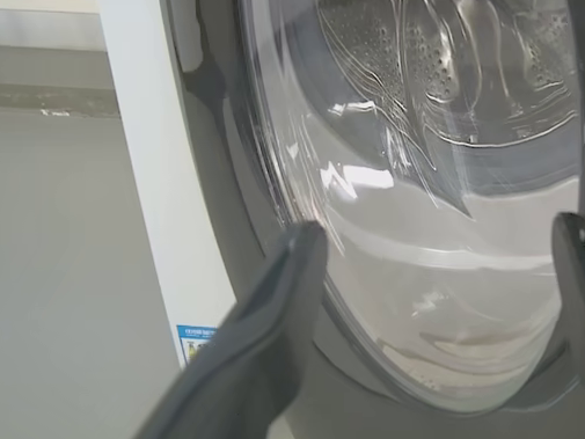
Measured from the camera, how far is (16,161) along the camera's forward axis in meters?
1.20

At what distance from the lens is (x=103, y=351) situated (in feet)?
2.56

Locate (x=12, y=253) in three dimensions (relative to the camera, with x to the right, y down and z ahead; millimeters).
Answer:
(-387, 42, 962)

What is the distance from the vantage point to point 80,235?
3.244 feet

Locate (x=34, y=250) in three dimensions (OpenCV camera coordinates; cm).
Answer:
(-35.9, 3.9, 96.3)

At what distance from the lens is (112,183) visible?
1111 millimetres

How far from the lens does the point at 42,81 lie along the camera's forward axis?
1379mm

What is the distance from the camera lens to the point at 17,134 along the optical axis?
129.4 cm

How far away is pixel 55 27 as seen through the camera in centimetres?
147.1

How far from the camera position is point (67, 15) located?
1441 millimetres

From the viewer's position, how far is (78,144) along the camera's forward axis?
1248 millimetres

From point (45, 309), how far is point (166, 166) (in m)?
0.43

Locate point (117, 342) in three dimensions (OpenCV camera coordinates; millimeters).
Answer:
(-199, 142, 791)
